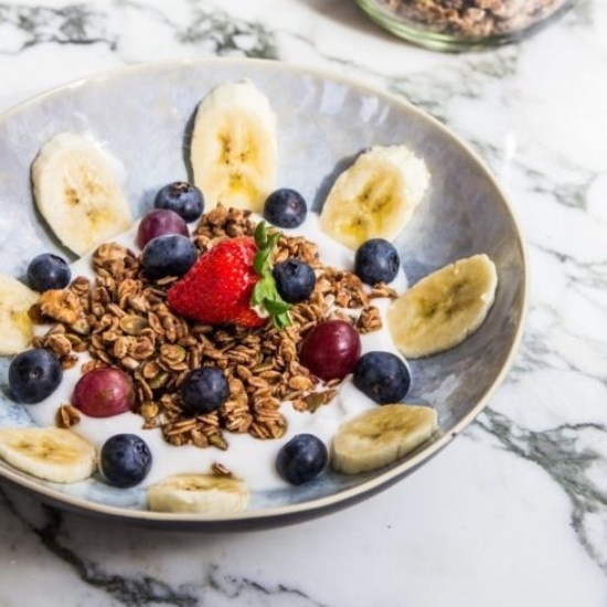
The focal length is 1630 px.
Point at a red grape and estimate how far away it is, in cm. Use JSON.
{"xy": [104, 393], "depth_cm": 46.3}
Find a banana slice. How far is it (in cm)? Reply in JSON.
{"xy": [235, 147], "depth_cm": 53.8}
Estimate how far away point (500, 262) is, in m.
0.50
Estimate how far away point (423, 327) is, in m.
0.49
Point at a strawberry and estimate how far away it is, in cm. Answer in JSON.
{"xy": [232, 285], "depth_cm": 47.0}
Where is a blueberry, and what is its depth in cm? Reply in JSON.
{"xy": [34, 375], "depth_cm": 46.4}
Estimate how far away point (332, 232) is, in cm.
53.2
